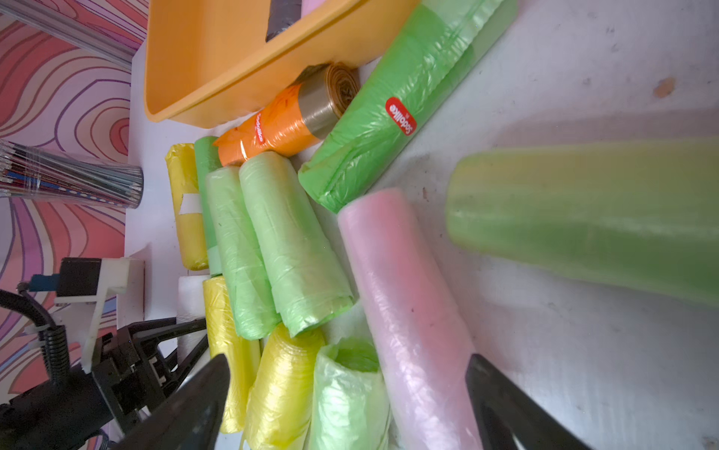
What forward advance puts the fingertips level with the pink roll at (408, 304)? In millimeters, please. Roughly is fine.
37 millimetres

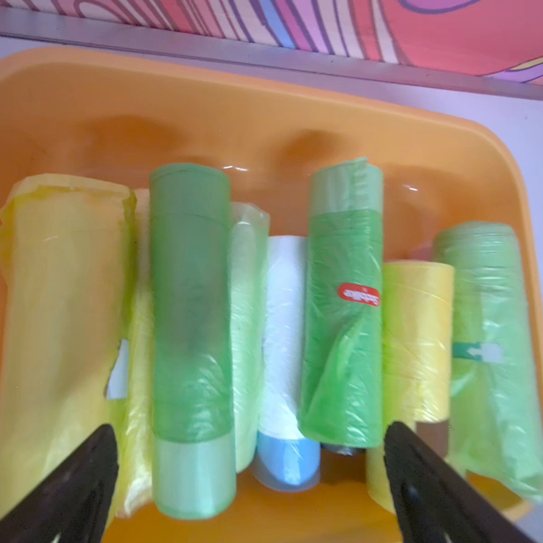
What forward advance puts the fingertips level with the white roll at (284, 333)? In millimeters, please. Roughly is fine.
92 millimetres

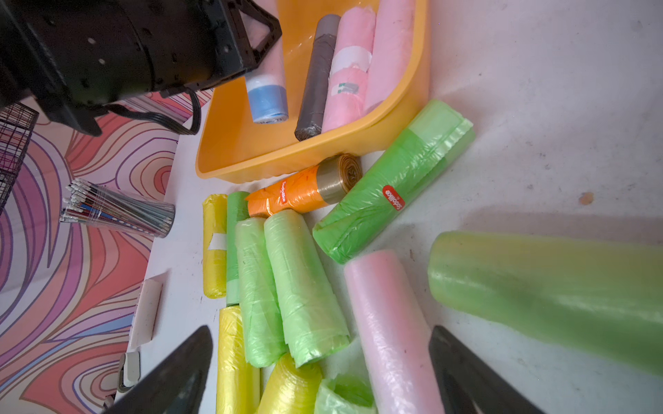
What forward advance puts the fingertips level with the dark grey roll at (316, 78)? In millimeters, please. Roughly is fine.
256 millimetres

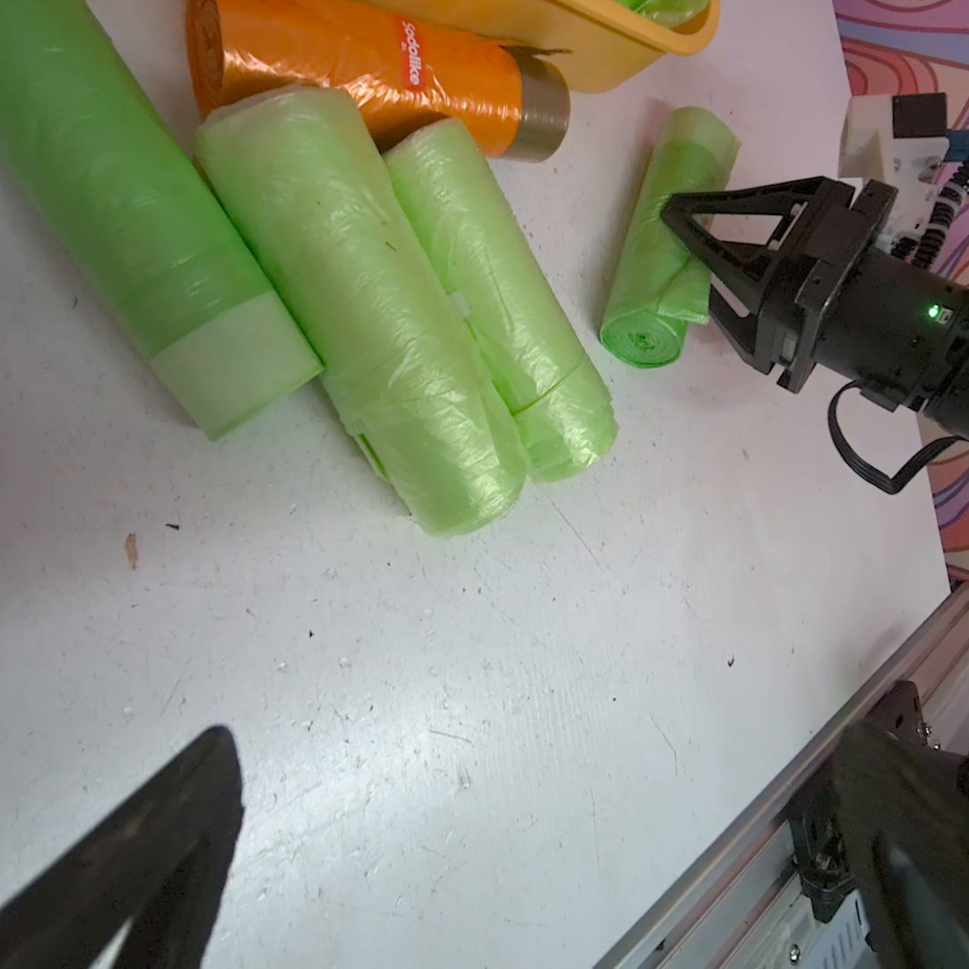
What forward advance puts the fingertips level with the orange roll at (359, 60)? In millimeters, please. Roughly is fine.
175 millimetres

